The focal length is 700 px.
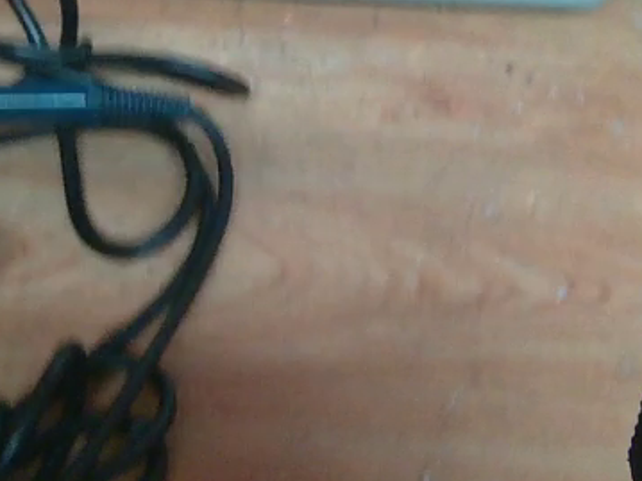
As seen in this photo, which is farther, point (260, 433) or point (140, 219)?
point (140, 219)

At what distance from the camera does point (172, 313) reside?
20.6 cm

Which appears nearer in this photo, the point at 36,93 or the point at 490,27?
the point at 36,93

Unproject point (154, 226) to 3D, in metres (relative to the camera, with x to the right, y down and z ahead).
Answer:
(-0.056, -0.005, 0.234)

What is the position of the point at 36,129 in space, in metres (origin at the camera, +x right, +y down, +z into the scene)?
(-0.106, -0.041, 0.252)

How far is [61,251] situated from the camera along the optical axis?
0.746 ft

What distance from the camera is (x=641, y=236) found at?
234mm

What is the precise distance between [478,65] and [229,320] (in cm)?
14.9

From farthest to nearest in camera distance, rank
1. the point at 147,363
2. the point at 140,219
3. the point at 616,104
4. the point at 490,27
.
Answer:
the point at 490,27, the point at 616,104, the point at 140,219, the point at 147,363

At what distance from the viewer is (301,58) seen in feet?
0.929

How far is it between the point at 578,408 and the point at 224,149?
0.136 metres

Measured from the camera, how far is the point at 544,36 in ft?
0.959

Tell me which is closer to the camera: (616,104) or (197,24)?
(616,104)

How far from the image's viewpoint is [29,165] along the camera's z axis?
24.8 centimetres

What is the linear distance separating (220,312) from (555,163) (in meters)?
0.130

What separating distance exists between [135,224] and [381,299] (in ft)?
0.283

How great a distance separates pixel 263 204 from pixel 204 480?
0.302ft

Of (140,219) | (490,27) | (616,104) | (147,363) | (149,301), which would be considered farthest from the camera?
(490,27)

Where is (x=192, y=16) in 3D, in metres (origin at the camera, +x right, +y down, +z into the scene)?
(-0.057, -0.098, 0.298)

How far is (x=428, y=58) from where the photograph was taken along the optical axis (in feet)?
0.930

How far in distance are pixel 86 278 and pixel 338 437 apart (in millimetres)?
93

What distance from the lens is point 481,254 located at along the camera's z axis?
22.9 centimetres

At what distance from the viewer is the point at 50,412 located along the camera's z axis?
7.19 inches
